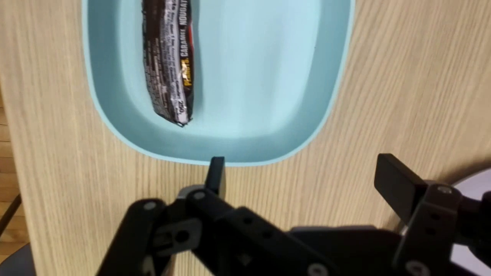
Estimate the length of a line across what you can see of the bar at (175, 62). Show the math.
Physical span ≈ 3.5 cm
Endpoints: (143, 64), (193, 62)
Span in the image = √((193 − 143)² + (64 − 62)²) = 50 px
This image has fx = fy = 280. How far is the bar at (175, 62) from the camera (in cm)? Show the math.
Depth = focal length × physical span ÷ span in the image = 280 × 3.5 ÷ 50 = 19.6 cm
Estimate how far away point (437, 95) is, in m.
0.267
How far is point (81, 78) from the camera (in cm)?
22.4
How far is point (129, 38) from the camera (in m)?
0.218
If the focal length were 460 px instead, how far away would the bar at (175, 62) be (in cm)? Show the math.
Depth = focal length × physical span ÷ span in the image = 460 × 3.5 ÷ 50 = 32.2 cm
